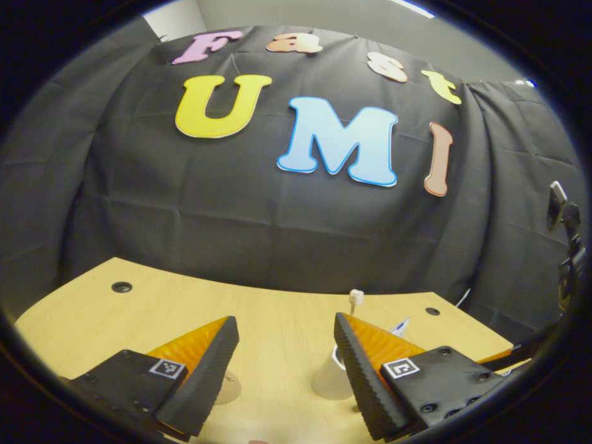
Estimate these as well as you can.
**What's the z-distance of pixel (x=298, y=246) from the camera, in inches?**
Somewhere near 26.6in.

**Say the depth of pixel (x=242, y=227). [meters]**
0.659m from the camera.

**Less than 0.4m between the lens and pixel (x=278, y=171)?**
No

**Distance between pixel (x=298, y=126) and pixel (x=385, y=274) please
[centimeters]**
My estimate is 70.9cm.

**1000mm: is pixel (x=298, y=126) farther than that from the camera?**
No

